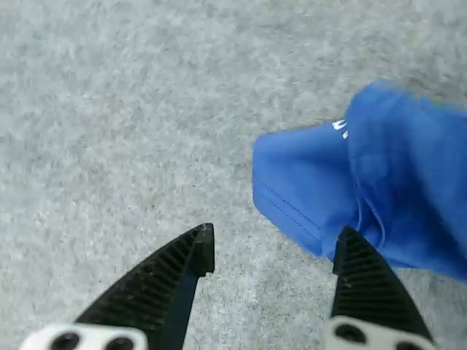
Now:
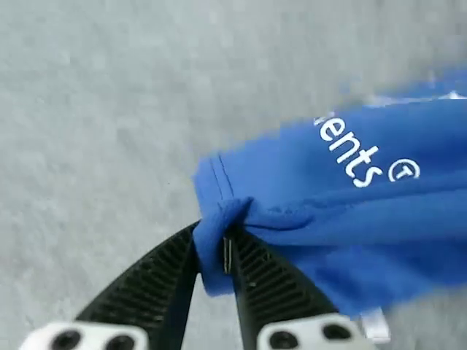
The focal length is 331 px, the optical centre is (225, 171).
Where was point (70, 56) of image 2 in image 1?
out of view
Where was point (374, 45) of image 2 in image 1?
out of view
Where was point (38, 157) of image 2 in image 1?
[64, 49]
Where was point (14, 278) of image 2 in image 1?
[26, 176]
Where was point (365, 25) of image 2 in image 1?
out of view
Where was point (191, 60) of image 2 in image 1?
out of view
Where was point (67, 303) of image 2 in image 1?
[82, 207]
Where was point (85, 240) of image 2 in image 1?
[107, 143]
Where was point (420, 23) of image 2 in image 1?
out of view
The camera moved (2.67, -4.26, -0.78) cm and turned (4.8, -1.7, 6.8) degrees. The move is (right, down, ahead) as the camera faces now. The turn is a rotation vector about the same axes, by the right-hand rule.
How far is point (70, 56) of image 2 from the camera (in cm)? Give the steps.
Same point in image 1: out of view, so can't triangulate
Depth ≈ 24.5 cm
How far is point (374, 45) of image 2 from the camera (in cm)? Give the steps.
Same point in image 1: out of view, so can't triangulate
Depth ≈ 21.3 cm
